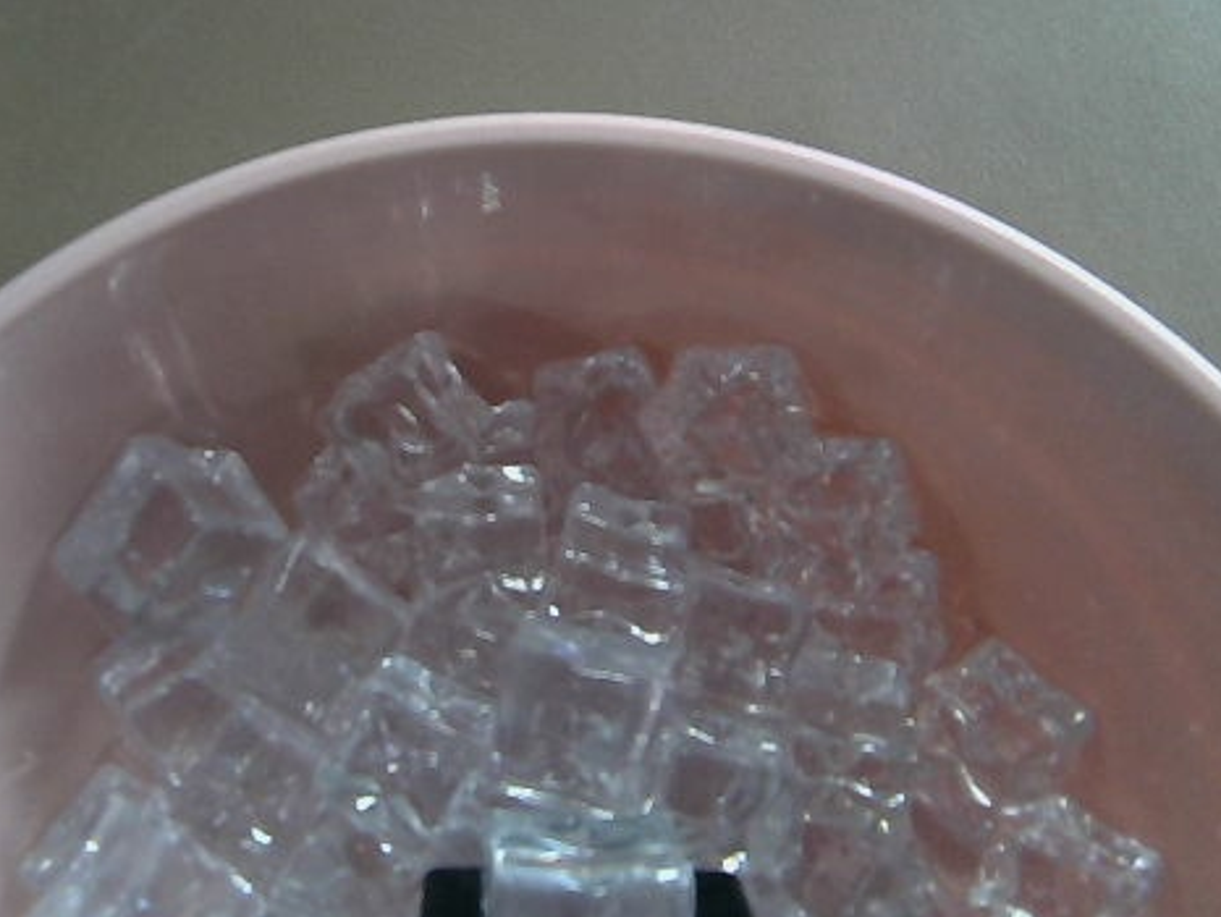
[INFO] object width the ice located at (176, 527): 27 mm.
